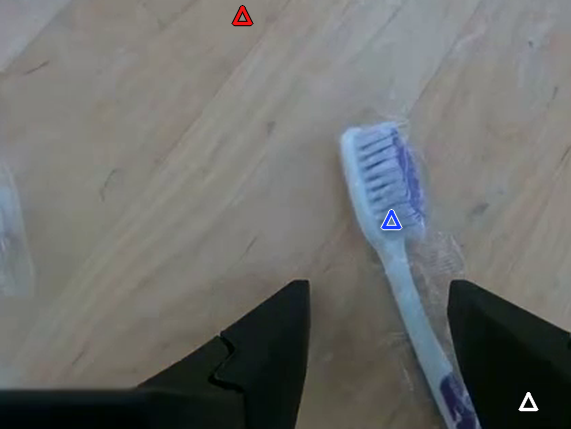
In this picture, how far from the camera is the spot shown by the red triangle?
12.4 cm

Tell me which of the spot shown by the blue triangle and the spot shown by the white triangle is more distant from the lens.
the spot shown by the blue triangle

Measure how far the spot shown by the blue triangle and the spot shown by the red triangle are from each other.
6.9 cm

